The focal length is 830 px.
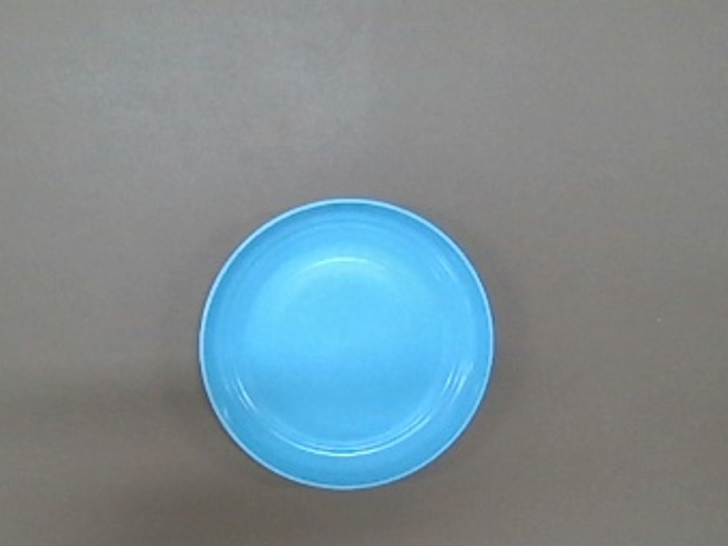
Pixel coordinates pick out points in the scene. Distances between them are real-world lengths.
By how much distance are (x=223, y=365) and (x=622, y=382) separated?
0.286 meters

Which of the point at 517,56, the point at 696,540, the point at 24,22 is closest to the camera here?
the point at 24,22

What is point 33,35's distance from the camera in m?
0.536

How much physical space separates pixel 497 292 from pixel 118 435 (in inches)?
11.16

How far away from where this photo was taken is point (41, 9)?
0.536 m

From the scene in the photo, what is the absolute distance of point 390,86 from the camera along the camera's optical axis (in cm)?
56.9

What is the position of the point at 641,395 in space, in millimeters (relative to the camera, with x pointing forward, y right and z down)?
(610, 200, 89)

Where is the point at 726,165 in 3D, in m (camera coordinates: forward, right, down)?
(0.604, 0.251, -0.072)

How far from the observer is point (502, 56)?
22.72 inches

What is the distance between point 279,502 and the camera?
581 millimetres

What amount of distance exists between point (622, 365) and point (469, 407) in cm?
12.2

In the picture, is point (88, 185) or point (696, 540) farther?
point (696, 540)

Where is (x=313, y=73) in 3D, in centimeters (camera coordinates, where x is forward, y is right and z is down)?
(56.2, -3.4, -13.0)

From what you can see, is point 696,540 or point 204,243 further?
point 696,540

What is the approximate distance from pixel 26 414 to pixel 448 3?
1.302 ft

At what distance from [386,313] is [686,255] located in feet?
0.712

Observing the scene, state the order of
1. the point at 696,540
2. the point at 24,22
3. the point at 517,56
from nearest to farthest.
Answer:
the point at 24,22
the point at 517,56
the point at 696,540

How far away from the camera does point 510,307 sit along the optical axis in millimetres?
592

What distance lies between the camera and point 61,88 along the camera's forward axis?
1.775ft

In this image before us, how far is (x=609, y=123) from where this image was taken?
59.1 cm

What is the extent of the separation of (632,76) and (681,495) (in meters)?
0.305

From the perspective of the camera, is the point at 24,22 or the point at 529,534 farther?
the point at 529,534

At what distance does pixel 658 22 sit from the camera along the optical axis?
1.934ft
